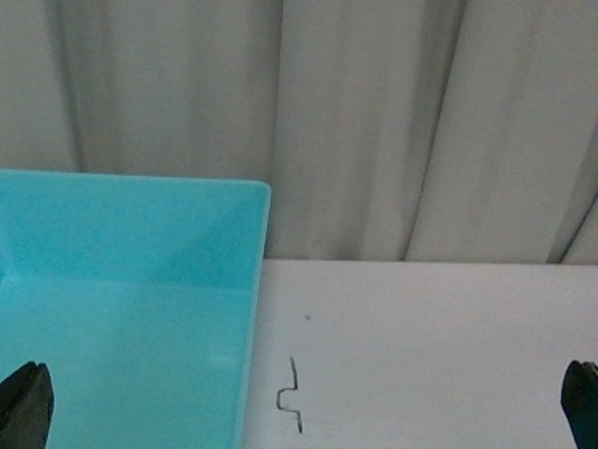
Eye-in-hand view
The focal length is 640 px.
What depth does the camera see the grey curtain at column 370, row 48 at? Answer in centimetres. 47.7 centimetres.
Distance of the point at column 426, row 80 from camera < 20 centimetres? No.
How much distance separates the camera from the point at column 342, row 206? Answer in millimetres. 559 millimetres.
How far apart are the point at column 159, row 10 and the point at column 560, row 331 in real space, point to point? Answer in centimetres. 39.9 centimetres.
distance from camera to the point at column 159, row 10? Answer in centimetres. 45.1 centimetres.
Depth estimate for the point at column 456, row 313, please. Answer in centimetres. 54.0 centimetres.
